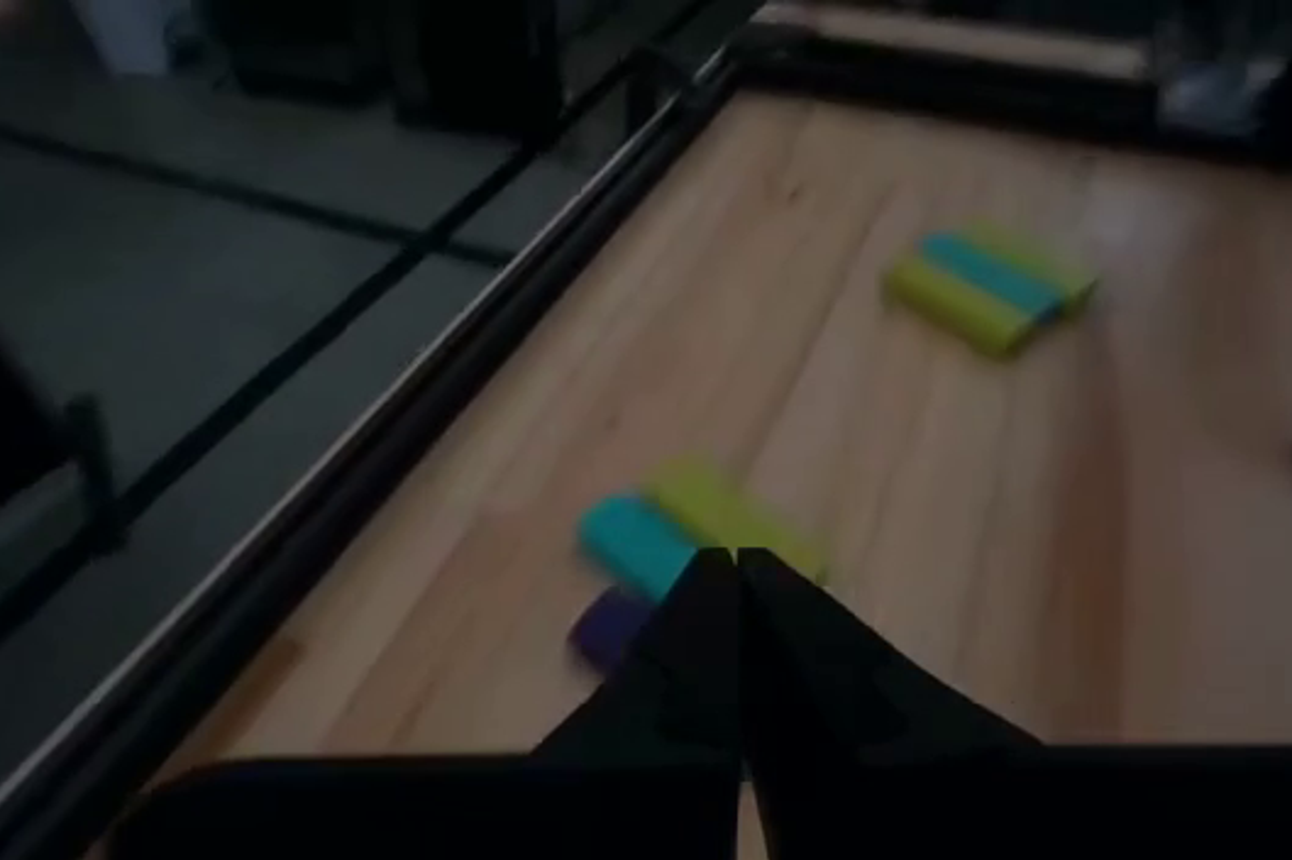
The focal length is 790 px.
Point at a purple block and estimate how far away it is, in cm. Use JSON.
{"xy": [606, 626], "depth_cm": 26.2}
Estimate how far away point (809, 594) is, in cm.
8.8
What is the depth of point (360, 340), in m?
1.715
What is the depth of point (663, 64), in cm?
52.9
